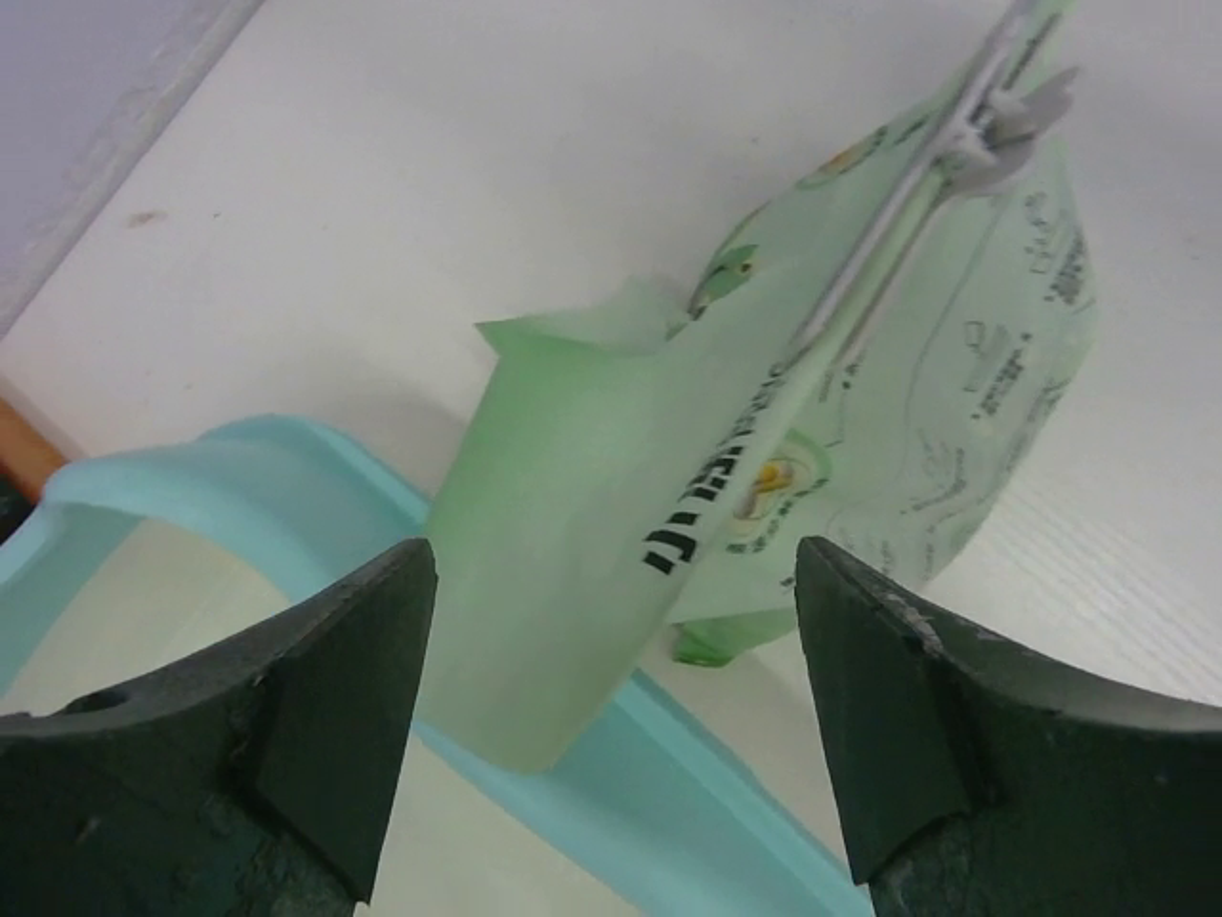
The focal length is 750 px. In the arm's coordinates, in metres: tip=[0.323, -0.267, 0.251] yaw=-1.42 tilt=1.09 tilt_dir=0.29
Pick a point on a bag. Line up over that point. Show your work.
Bag: at (617, 419)
Spot straight below the gripper: (735, 580)
Error right in the image ≈ -0.010 m
Error up in the image ≈ 0.039 m
Image right, in the arm's axes = (cos(yaw), sin(yaw)) = (cos(-1.42), sin(-1.42)) = (0.150, -0.989)
Image up, in the arm's axes = (-sin(yaw), cos(yaw)) = (0.989, 0.150)
Move = error right * image right + error up * image up = -0.010 * (0.150, -0.989) + 0.039 * (0.989, 0.150) = (0.037, 0.016) m
Goal = tip + move = (0.323, -0.267) + (0.037, 0.016) = (0.360, -0.251) m
Distance to move = sqrt(0.037^2 + 0.016^2) = 0.040 m
Lined up already (within 0.02 m)? 0.040 >= 0.02, so no
